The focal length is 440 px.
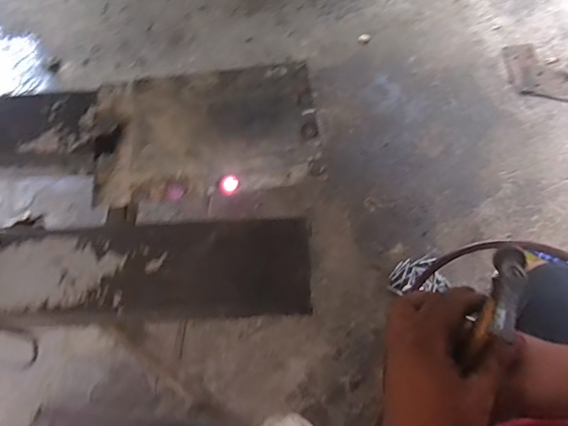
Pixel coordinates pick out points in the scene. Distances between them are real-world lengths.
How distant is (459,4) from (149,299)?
1052mm

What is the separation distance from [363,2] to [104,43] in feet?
2.219

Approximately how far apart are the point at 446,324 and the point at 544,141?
831mm

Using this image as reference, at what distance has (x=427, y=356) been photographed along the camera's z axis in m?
0.366

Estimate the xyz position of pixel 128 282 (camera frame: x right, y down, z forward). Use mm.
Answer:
(-155, 69, 463)

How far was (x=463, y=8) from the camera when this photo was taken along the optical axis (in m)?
1.077

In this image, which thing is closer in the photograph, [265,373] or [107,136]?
[107,136]

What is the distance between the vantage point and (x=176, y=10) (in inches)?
45.65

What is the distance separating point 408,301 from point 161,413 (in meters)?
0.641

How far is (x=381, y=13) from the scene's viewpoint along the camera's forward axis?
108.3 centimetres

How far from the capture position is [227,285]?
457 millimetres

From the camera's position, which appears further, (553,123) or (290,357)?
(553,123)

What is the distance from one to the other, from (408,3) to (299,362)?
2.947 ft

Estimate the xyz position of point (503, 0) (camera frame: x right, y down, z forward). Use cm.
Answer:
(56.5, -54.5, 107.8)

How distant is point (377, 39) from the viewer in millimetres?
1069

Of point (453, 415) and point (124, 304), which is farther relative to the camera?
point (124, 304)

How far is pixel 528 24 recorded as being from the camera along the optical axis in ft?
3.416

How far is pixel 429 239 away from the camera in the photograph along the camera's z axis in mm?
956

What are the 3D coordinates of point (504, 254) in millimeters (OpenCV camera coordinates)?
(199, 37, 394)

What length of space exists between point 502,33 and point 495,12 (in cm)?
6.4

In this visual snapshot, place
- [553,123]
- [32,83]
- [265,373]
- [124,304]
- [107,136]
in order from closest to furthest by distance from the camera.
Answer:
[124,304] → [107,136] → [265,373] → [553,123] → [32,83]

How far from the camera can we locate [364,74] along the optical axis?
1056 millimetres

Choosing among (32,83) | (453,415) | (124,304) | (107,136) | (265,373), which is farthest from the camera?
(32,83)
